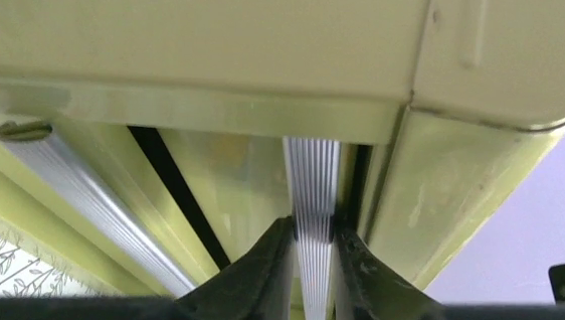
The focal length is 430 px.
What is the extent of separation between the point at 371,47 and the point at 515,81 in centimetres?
2.5

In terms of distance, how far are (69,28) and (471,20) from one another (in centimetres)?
7.3

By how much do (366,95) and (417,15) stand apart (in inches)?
0.72

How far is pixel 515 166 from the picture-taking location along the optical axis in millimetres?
77

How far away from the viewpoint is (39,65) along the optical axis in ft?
0.264

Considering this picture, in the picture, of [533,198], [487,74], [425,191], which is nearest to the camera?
[487,74]

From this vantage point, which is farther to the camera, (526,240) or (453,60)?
(526,240)

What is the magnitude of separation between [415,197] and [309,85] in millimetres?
40

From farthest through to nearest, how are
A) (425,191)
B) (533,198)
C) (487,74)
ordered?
(533,198), (425,191), (487,74)

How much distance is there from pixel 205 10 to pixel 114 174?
62 millimetres

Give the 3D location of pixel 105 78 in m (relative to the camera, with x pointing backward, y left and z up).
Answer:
(-0.078, 0.031, 0.014)

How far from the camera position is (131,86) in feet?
0.255

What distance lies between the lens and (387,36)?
75mm

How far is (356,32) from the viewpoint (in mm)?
76

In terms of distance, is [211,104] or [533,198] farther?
[533,198]

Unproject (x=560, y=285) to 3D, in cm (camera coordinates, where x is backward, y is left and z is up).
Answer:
(-30.9, -21.2, -9.5)

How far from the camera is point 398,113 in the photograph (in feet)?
0.239

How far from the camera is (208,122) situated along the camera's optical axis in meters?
0.084

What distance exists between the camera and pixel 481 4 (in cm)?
7.5

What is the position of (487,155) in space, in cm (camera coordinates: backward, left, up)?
(-7.6, -3.7, 0.1)

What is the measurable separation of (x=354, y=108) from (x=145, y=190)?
8.3cm

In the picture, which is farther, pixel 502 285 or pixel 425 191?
pixel 502 285

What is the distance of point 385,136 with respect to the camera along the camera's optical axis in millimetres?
79
